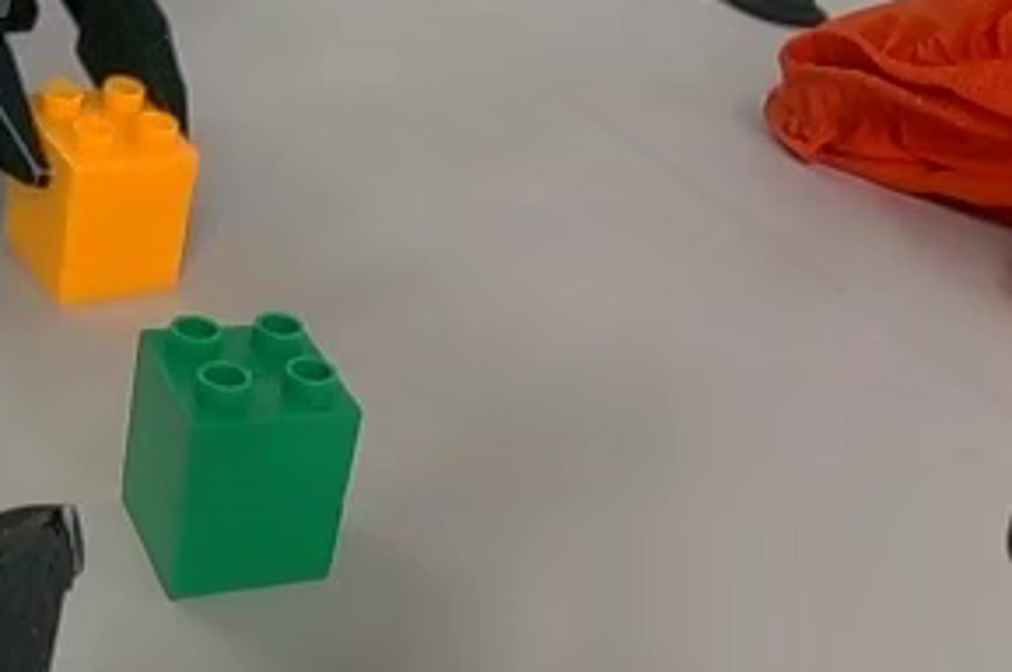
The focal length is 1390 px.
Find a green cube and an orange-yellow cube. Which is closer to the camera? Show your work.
Green cube: pixel (246, 425), depth ≈ 23.5 cm
Orange-yellow cube: pixel (99, 232), depth ≈ 31.6 cm
Comparison: 23.5 < 31.6
Closer to the camera: green cube
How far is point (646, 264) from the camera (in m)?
0.42
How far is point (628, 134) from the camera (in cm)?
52.2
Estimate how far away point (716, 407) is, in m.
0.35
